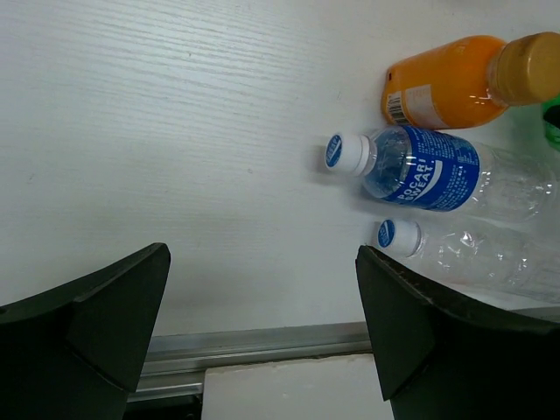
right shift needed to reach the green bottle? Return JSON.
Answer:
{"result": true}
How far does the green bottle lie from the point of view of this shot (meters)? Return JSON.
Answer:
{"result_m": 0.304}
